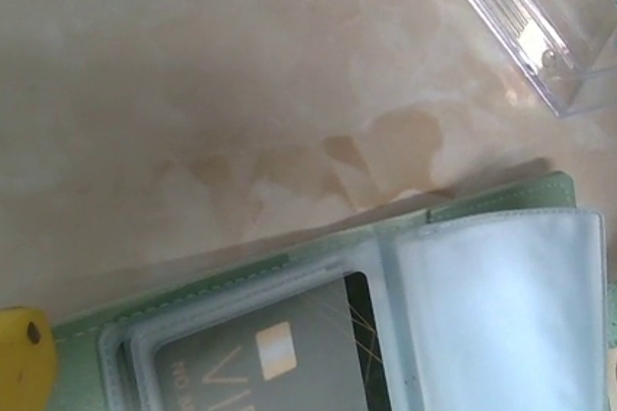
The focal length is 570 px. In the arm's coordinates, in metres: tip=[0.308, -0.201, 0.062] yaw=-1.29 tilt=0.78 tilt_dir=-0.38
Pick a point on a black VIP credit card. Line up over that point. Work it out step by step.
Black VIP credit card: pixel (275, 392)
Where the gripper would land: (245, 306)
Gap right in the image ≈ 0.008 m
Gap up in the image ≈ -0.021 m
Image right, in the arm's axes = (cos(yaw), sin(yaw)) = (cos(-1.29), sin(-1.29)) = (0.277, -0.961)
Image up, in the arm's axes = (-sin(yaw), cos(yaw)) = (0.961, 0.277)
Move = gap right × image right + gap up × image up = 0.008 × (0.277, -0.961) + (-0.021) × (0.961, 0.277) = (-0.018, -0.014) m
Goal = tip + move = (0.308, -0.201) + (-0.018, -0.014) = (0.290, -0.215) m
Length of the move = √((-0.018)² + (-0.014)²) = 0.023 m
Lined up before moving (within 0.02 m)? 0.023 ≥ 0.02, so no
